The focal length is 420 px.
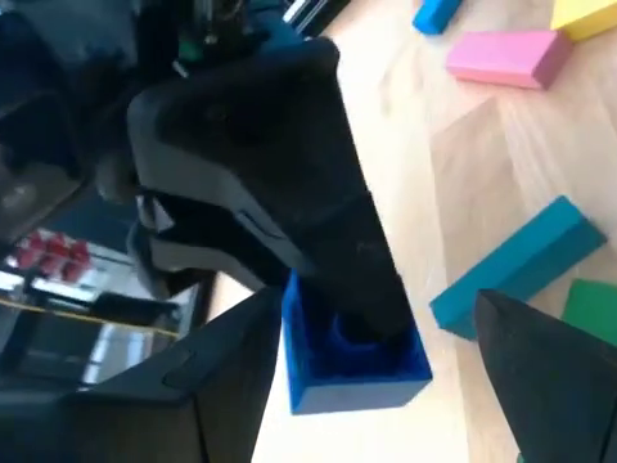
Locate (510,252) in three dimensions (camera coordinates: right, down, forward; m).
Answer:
(0.081, 0.009, 0.160)

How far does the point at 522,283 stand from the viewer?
0.529 feet

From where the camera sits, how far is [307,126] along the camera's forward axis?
4.43 inches

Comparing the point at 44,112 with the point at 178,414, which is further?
the point at 44,112

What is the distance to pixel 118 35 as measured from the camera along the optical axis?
4.50 inches

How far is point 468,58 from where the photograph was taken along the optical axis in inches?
9.51

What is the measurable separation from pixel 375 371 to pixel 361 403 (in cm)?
1.1

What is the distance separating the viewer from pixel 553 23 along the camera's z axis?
19.9 centimetres

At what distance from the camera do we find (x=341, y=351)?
0.104 metres

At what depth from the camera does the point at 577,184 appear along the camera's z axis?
170 mm

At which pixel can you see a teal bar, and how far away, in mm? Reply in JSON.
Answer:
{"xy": [517, 263], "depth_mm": 156}

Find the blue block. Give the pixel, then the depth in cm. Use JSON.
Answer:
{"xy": [350, 358], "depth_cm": 10.3}

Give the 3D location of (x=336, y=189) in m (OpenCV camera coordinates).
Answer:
(0.007, -0.011, 0.109)

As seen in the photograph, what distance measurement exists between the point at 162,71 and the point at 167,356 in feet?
0.267

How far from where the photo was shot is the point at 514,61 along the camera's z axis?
0.209 m

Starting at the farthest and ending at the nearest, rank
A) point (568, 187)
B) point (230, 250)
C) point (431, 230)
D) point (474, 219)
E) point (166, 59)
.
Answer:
point (431, 230), point (474, 219), point (568, 187), point (230, 250), point (166, 59)

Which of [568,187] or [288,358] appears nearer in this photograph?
[288,358]

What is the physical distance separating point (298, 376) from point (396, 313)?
29 millimetres

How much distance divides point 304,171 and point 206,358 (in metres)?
0.056
